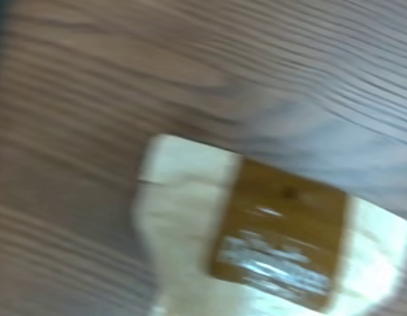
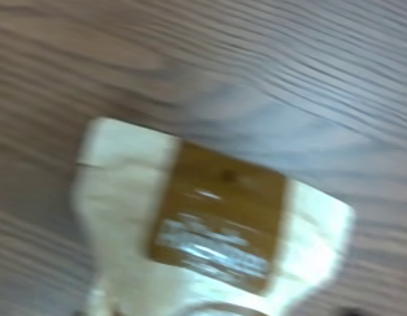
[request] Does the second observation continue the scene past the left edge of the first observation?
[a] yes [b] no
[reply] b
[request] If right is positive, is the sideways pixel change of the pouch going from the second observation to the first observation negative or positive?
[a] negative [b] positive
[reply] b
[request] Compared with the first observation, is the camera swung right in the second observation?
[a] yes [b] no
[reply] a
